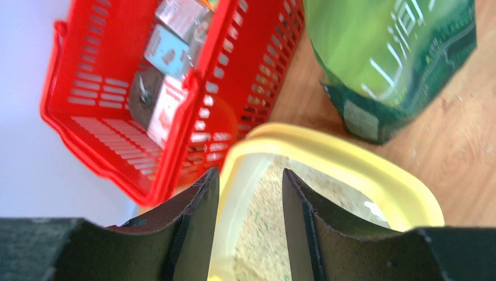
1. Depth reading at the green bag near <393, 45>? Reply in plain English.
Along the camera's viewing axis, the green bag near <393, 45> is 20.3 cm out.
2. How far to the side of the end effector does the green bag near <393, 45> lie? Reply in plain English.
With respect to the gripper tips, the lateral displacement of the green bag near <393, 45> is 11.5 cm right.
